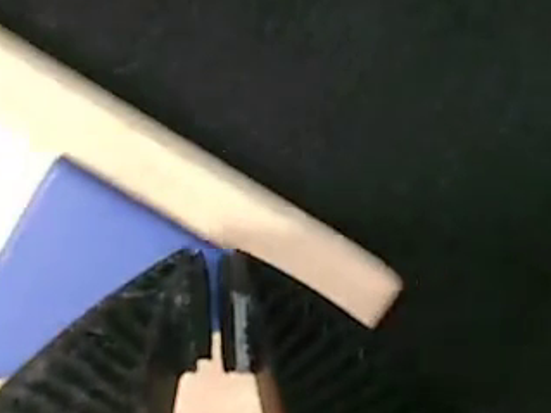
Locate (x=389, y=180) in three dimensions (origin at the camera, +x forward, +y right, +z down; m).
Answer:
(0.136, 0.020, -0.005)

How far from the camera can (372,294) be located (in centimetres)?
13.8

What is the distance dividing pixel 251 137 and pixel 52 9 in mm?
39

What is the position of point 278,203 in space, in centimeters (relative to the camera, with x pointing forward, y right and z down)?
(13.6, 0.1, -0.1)

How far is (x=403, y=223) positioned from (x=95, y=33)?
62 millimetres

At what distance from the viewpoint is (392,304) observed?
0.468 ft

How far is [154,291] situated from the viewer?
11.7 centimetres

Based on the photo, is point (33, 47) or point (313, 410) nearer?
point (313, 410)

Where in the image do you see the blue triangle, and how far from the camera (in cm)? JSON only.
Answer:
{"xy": [63, 275], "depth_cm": 13.5}

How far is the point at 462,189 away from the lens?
0.449 ft

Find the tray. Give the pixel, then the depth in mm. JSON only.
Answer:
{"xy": [73, 102], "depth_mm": 130}

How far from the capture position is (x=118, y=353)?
0.341 ft

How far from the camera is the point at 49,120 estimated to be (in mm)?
131

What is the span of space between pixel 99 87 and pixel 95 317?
4.1 cm

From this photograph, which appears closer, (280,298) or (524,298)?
(280,298)

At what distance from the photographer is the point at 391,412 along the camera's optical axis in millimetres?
96

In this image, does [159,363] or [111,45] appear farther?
[111,45]

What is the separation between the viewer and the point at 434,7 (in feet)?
0.42

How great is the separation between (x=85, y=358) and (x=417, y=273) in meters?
0.06
